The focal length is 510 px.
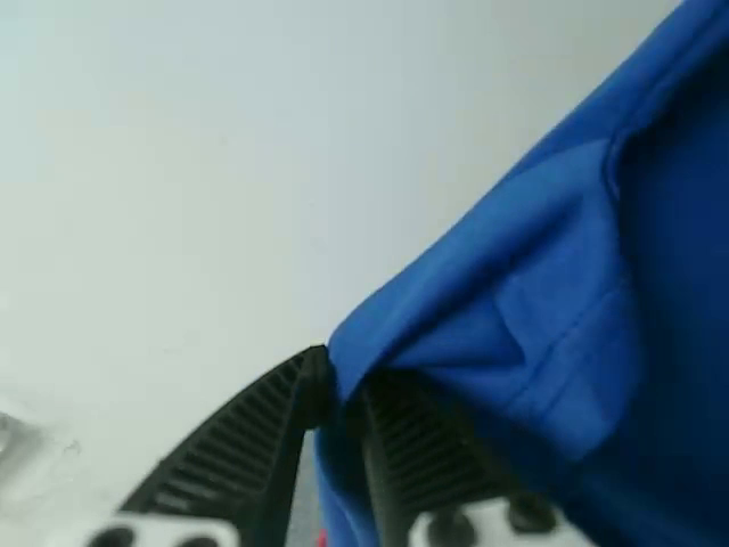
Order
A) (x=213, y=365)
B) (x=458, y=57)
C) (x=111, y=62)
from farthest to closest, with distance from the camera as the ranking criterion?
(x=213, y=365) → (x=458, y=57) → (x=111, y=62)

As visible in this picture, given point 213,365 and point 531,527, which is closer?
point 531,527

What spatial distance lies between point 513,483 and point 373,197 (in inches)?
19.26

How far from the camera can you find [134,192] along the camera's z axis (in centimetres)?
50.6

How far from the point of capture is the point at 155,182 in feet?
1.66

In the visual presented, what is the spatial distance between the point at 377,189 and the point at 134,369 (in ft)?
1.17

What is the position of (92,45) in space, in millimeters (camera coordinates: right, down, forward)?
(-223, -191, 428)

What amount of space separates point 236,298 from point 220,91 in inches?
9.16

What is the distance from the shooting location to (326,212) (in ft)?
1.83

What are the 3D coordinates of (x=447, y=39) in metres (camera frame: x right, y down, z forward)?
(0.080, -0.220, 0.484)

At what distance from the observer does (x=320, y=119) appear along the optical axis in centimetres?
50.1

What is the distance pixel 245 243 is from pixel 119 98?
18.3 centimetres

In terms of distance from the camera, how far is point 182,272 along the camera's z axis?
56.7 cm

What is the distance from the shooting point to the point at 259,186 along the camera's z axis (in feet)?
1.73

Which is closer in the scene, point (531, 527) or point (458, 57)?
point (531, 527)

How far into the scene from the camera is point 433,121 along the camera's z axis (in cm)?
52.4

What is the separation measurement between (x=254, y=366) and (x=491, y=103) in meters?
0.41

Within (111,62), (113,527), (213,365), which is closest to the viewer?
(113,527)

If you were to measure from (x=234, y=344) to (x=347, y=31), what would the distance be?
0.37 meters

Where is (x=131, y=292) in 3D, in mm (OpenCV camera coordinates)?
(-252, 19, 565)

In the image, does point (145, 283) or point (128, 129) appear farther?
point (145, 283)

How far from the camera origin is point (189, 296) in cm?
58.3

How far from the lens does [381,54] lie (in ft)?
1.57
